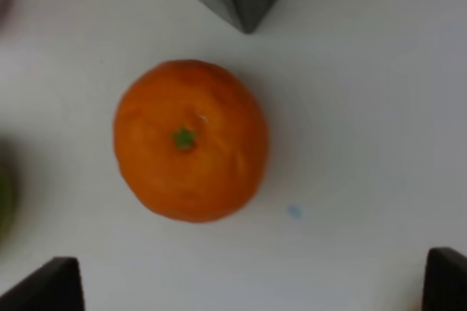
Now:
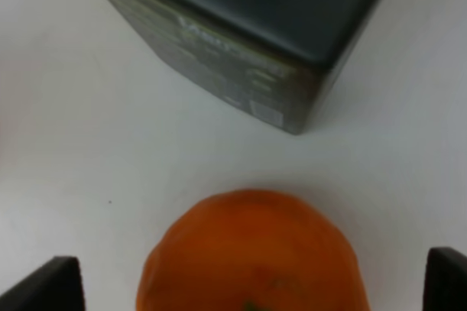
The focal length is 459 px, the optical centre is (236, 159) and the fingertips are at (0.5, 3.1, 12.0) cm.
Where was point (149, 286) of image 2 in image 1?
[121, 112]
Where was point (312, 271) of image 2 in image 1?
[225, 114]
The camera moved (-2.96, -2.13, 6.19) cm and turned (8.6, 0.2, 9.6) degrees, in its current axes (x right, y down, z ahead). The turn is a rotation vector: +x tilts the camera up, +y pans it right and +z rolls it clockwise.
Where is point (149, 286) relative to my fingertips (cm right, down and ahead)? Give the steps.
Same point in image 1: (121, 112)
Lens distortion: small
Without the rotation = (121, 112) rotated by (-8.6, -0.2, -9.6) degrees = (119, 201)
Shift in y = 201 - 286 = -85 px
Pixels from centre = 201 - 159 = 42 px
Depth = (focal length * move down - pixels from centre * move ahead) / shift = (459 * (-2.13) - 42 * 6.19) / (-85) = (-977.67 - 259.98) / (-85) = -1237.65 / (-85) = 14.6 cm
Right of the camera = (x - centre x) * depth / focal length = (149 - 236) * 14.6 / 459 = -2.8 cm
Down from the camera = (y - centre y) * depth / focal length = (286 - 159) * 14.6 / 459 = 4.0 cm
Offset = (right, down, depth) - fingertips = (-2.8, 4.0, 14.6) - (0.5, 3.1, 12.0) = (-3.3, 0.9, 2.6) cm
If I closed now, would that point be between the fingertips? no
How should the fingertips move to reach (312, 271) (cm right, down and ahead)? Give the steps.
Same point in image 1: (225, 114)
Lens distortion: small
Without the rotation = (225, 114) rotated by (-8.6, -0.2, -9.6) degrees = (222, 185)
Shift in x = 222 - 312 = -90 px
Pixels from centre = 222 - 236 = -14 px
Depth = (focal length * move right - pixels from centre * move ahead) / shift = (459 * (-2.96) - (-14) * 6.19) / (-90) = (-1358.64 - (-86.66)) / (-90) = -1271.98 / (-90) = 14.1 cm
Right of the camera = (x - centre x) * depth / focal length = (312 - 236) * 14.1 / 459 = 2.3 cm
Down from the camera = (y - centre y) * depth / focal length = (271 - 159) * 14.1 / 459 = 3.4 cm
Offset = (right, down, depth) - fingertips = (2.3, 3.4, 14.1) - (0.5, 3.1, 12.0) = (1.8, 0.3, 2.1) cm
If I closed now, would that point be between the fingertips? no
